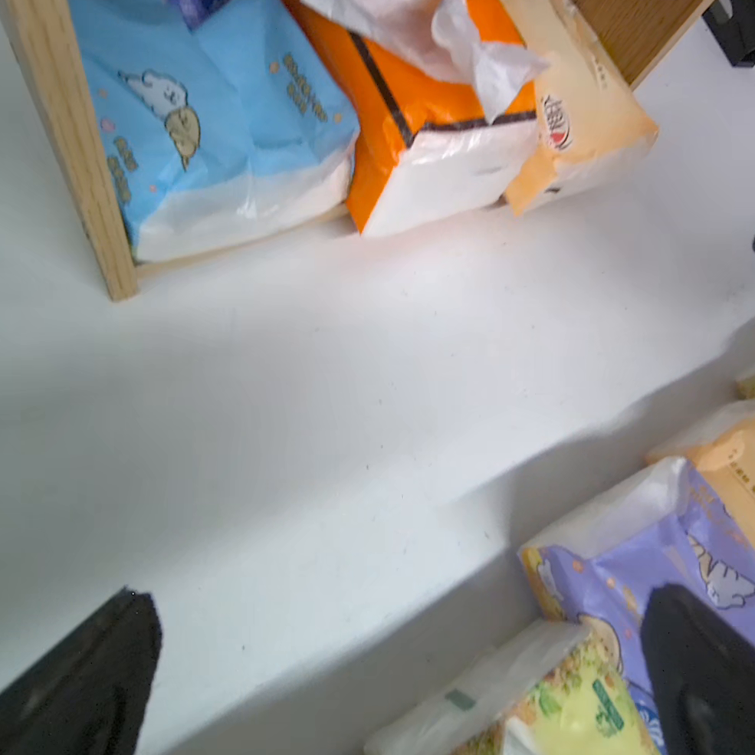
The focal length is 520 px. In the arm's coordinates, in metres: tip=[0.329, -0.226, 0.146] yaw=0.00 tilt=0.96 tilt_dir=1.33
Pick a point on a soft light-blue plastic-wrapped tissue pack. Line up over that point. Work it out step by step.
Soft light-blue plastic-wrapped tissue pack: pixel (219, 104)
Where the gripper would land: (295, 599)
Error right in the image ≈ -0.056 m
Error up in the image ≈ 0.165 m
Image right, in the arm's axes = (cos(yaw), sin(yaw)) = (cos(0.00), sin(0.00)) = (1.000, 0.000)
Image up, in the arm's axes = (-sin(yaw), cos(yaw)) = (0.000, 1.000)
Move = error right × image right + error up × image up = -0.056 × (1.000, 0.000) + 0.165 × (0.000, 1.000) = (-0.056, 0.165) m
Goal = tip + move = (0.329, -0.226) + (-0.056, 0.165) = (0.273, -0.061) m
Distance to move = √((-0.056)² + 0.165²) = 0.174 m
Already lined up (within 0.02 m)? 0.174 ≥ 0.02, so no
